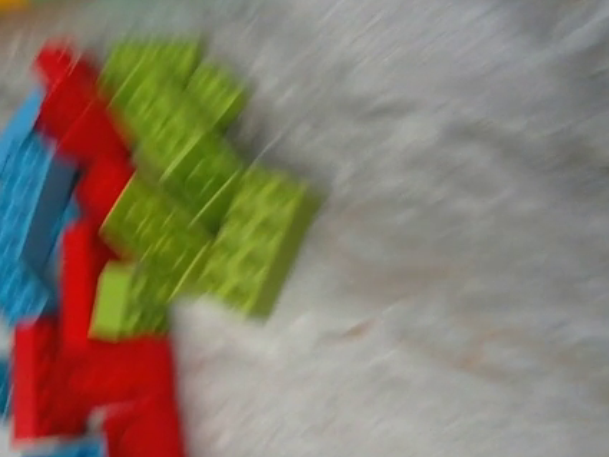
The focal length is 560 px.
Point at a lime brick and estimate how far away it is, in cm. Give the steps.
Pixel: (274, 208)
Edges: (229, 304), (286, 176)
Size in the image = sqrt((286 - 229)**2 + (304 - 176)**2) = 140 px
Physical size ~ 6.1 cm
Distance = focal length * physical size / size in the image = 560 * 6.1 / 140 = 24.4 cm
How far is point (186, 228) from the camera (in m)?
0.268
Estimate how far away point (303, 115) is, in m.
0.267
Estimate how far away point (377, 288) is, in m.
0.237
